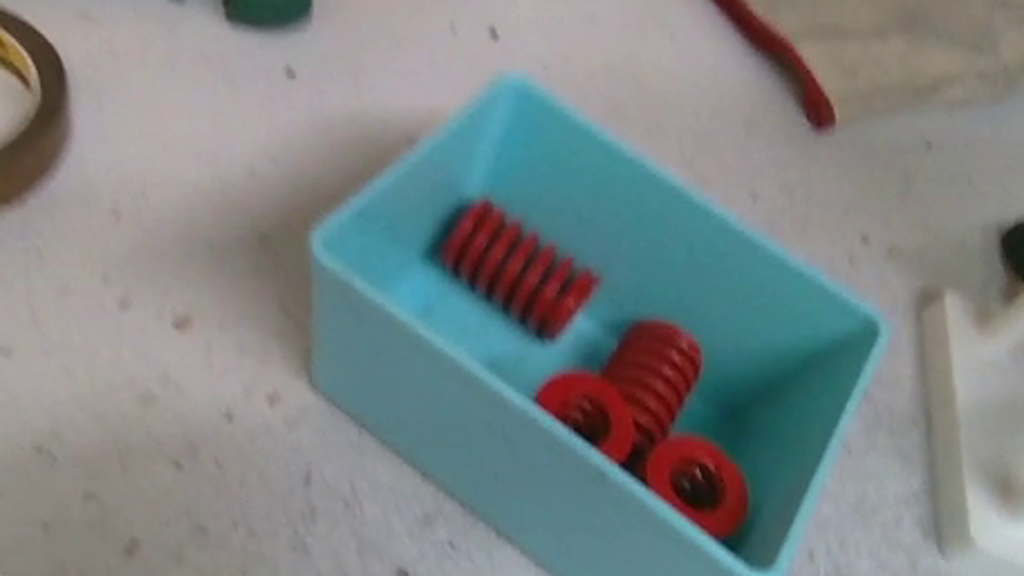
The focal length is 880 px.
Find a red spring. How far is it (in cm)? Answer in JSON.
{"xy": [516, 270], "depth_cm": 29.8}
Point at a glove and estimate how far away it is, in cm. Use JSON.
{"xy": [924, 19], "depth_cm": 47.6}
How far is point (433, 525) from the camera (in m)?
0.270
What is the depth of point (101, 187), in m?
0.313
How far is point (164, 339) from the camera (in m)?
0.285
